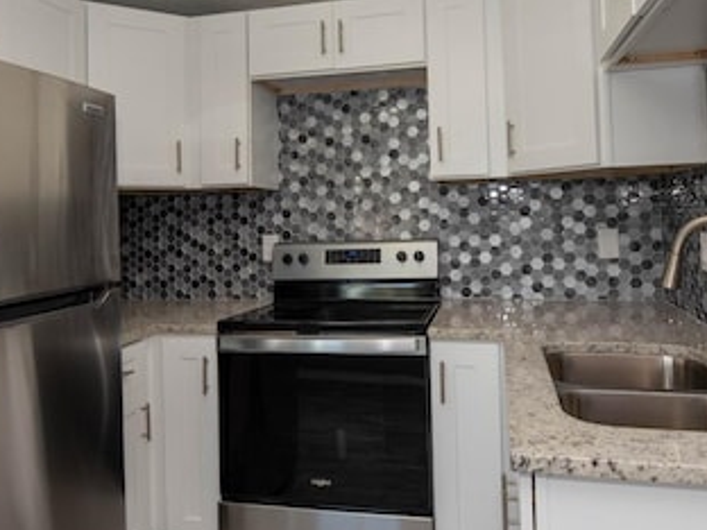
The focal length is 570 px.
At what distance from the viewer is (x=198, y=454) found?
217 cm

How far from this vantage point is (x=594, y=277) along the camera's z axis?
2.33m

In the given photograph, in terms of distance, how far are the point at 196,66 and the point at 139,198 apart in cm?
81

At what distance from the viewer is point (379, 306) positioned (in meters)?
2.33

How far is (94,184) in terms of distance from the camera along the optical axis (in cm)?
144

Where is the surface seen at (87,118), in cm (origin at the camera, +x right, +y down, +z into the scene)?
(-67, -37, 141)

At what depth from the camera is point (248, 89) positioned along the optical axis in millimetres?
2315

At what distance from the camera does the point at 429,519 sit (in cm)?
195

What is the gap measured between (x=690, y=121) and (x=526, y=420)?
48.6 inches

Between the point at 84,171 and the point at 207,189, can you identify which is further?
the point at 207,189

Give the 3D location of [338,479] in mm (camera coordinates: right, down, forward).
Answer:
(-45, 691, 2001)

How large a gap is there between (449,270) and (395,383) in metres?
0.72

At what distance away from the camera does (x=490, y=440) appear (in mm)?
1923

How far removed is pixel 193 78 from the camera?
2350 mm

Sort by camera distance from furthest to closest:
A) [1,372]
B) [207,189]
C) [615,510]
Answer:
1. [207,189]
2. [1,372]
3. [615,510]

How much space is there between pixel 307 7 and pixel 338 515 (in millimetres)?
1862

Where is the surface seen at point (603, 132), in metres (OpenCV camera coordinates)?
(0.78, -0.42, 1.71)

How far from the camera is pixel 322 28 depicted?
7.16 feet

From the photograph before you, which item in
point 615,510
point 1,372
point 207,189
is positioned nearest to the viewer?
point 615,510

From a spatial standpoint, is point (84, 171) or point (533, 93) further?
point (533, 93)

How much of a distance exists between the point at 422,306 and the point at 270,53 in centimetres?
120

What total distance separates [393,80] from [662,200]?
3.89ft

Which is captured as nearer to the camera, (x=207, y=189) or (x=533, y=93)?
(x=533, y=93)
